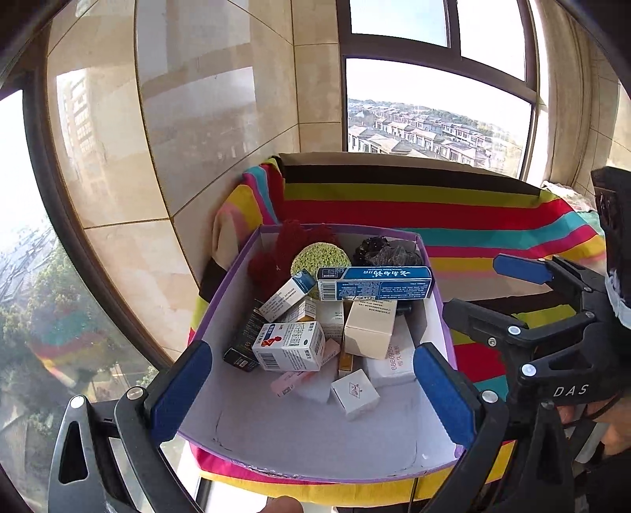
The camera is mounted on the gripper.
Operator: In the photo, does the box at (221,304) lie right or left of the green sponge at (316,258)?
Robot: left
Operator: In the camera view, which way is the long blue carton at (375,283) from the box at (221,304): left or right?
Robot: right
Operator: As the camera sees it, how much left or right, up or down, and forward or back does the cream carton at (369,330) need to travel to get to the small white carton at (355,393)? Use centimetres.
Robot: 1.3 cm left; 6.4 cm down; 1.3 cm back
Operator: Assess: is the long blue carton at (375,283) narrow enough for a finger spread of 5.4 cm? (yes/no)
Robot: yes
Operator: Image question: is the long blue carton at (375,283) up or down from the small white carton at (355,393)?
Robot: up
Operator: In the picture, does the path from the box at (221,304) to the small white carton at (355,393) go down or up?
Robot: down
